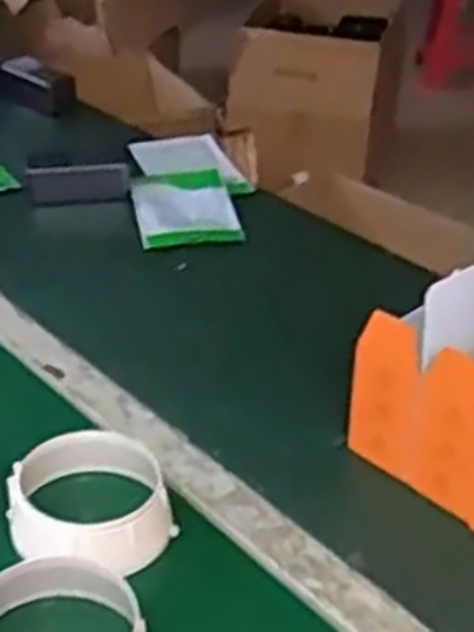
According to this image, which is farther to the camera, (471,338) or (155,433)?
(155,433)

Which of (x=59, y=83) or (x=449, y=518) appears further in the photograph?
(x=59, y=83)

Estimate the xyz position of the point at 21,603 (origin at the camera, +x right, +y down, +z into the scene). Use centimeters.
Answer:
(-15.7, 21.0, 75.3)

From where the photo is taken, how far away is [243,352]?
40.90 inches

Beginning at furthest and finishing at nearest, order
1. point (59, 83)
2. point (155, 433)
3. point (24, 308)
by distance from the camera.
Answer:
point (59, 83) → point (24, 308) → point (155, 433)

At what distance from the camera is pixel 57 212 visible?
1.262m

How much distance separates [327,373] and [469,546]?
227 mm

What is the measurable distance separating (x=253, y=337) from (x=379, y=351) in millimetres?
222

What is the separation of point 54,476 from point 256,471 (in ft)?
0.612

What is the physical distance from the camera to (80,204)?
4.161 ft

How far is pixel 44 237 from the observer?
48.26 inches

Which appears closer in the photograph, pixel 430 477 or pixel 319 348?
pixel 430 477

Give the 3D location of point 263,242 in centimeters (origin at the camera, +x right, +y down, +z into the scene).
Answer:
(2.9, -8.4, 119.6)

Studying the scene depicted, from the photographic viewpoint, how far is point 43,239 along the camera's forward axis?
1.222 meters

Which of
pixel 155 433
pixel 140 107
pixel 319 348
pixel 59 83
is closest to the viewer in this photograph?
pixel 155 433

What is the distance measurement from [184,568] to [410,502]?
191 millimetres

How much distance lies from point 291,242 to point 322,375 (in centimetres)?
24.5

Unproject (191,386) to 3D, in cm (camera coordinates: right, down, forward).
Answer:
(-4.4, 6.8, 101.3)

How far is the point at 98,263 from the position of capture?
1.182 meters

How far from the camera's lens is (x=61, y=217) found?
49.55 inches

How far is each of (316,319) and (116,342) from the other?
205 mm

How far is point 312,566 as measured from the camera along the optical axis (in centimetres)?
80.2

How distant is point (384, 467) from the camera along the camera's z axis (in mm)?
877
